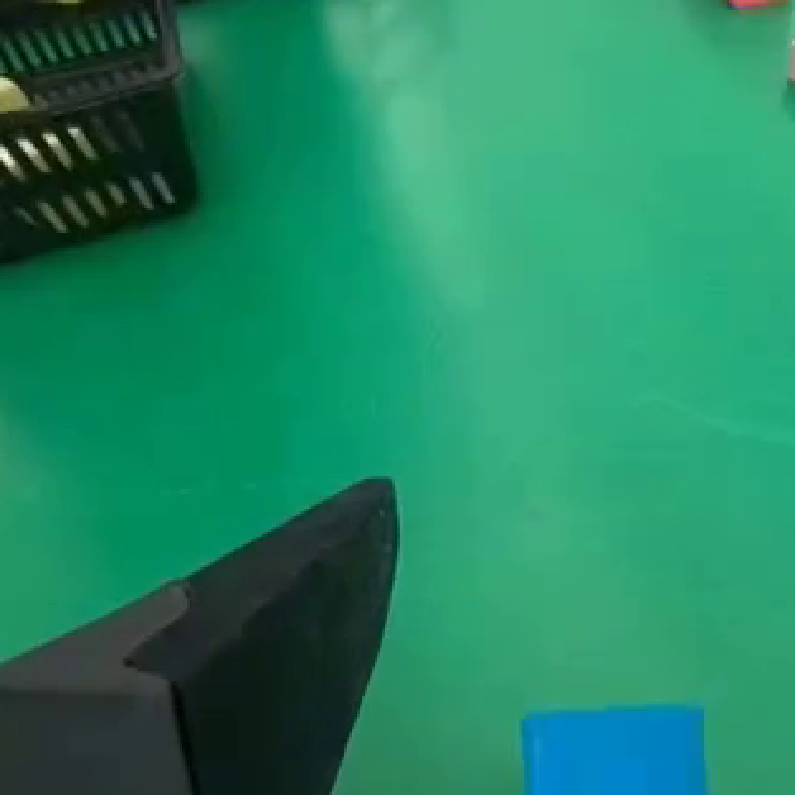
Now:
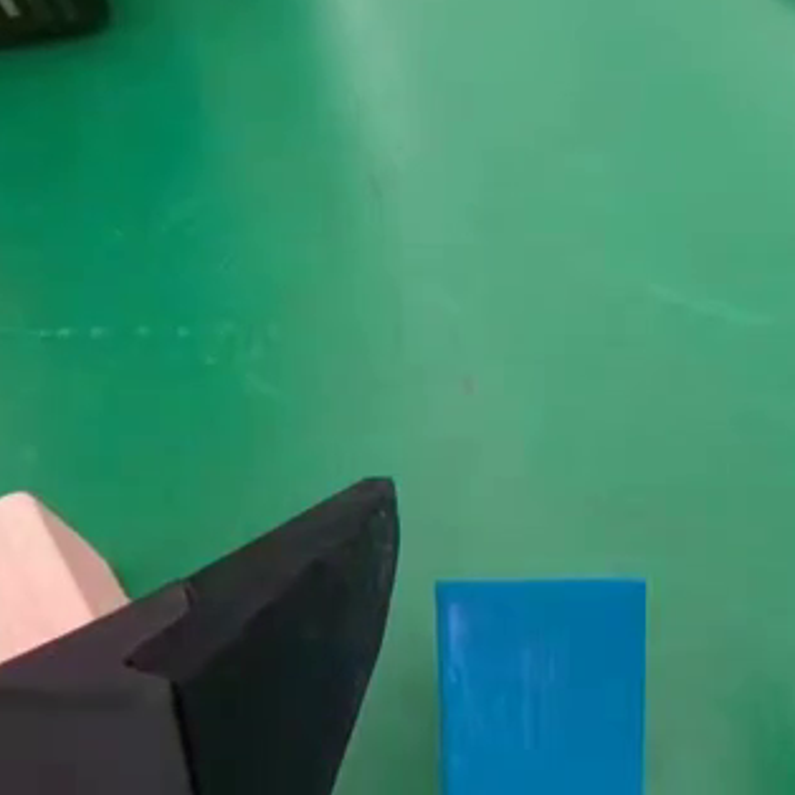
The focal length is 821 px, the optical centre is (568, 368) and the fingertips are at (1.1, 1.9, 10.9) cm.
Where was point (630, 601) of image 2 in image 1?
[690, 726]
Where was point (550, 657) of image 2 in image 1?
[623, 780]
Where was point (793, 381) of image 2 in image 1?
out of view
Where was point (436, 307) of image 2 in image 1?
[503, 447]
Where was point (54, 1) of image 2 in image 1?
[155, 189]
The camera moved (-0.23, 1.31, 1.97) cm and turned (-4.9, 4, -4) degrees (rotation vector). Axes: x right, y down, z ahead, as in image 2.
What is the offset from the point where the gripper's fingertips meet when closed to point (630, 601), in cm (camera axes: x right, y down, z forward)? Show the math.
Same point in image 1: (690, 726)
Lens distortion: small
Without the rotation = (690, 726) rotated by (4.9, -4, 4) degrees = (607, 648)
Disparity in y = 648 - 601 = 47 px
Pixels from centre = 648 - 368 = 280 px
Depth = (focal length · move down - pixels from centre · move ahead) / disparity = (821 · 1.31 - 280 · 1.97) / 47 = (1075.51 - 551.6) / 47 = 523.91 / 47 = 11.1 cm
Right of the camera = (x - centre x) · depth / focal length = (630 - 568) · 11.1 / 821 = 0.8 cm
Down from the camera = (y - centre y) · depth / focal length = (601 - 368) · 11.1 / 821 = 3.2 cm
From the fingertips = (right, down, depth) - fingertips = (0.8, 3.2, 11.1) - (1.1, 1.9, 10.9) = (-0.3, 1.3, 0.2) cm
If I closed now, would that point be between the fingertips? maybe
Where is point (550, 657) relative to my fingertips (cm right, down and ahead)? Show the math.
Same point in image 1: (623, 780)
Lens distortion: small
Without the rotation = (623, 780) rotated by (4.9, -4, 4) degrees = (539, 696)
Disparity in y = 696 - 657 = 39 px
Pixels from centre = 696 - 368 = 328 px
Depth = (focal length · move down - pixels from centre · move ahead) / disparity = (821 · 1.31 - 328 · 1.97) / 39 = (1075.51 - 646.16) / 39 = 429.35 / 39 = 11.0 cm
Right of the camera = (x - centre x) · depth / focal length = (550 - 568) · 11.0 / 821 = -0.2 cm
Down from the camera = (y - centre y) · depth / focal length = (657 - 368) · 11.0 / 821 = 3.9 cm
From the fingertips = (right, down, depth) - fingertips = (-0.2, 3.9, 11.0) - (1.1, 1.9, 10.9) = (-1.3, 2.0, 0.1) cm
If I closed now, would that point be between the fingertips? no
